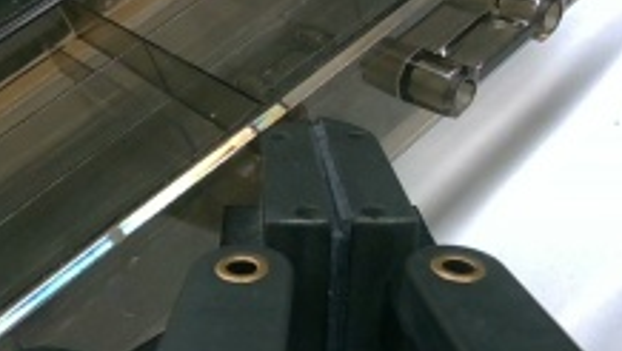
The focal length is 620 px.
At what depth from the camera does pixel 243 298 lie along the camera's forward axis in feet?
0.233

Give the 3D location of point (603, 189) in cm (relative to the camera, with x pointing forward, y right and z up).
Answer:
(19.3, 8.8, -0.4)

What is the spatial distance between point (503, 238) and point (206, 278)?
0.136 meters

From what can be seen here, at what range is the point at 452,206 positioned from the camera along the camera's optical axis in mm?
206

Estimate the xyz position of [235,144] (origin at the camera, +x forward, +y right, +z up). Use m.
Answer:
(0.116, -0.014, 0.006)

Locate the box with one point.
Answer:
[132, 38]

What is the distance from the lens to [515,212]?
196 mm

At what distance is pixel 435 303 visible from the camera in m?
0.071

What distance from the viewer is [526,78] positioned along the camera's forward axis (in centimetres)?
24.1

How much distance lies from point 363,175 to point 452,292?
2.8 centimetres

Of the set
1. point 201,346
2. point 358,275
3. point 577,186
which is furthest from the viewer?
point 577,186

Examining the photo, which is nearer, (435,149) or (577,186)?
(577,186)

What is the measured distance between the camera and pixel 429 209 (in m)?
0.208

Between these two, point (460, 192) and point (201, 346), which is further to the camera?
point (460, 192)

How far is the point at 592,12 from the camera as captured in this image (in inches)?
10.17

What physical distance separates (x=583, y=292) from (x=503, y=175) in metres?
0.051

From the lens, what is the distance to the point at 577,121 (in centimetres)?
21.6
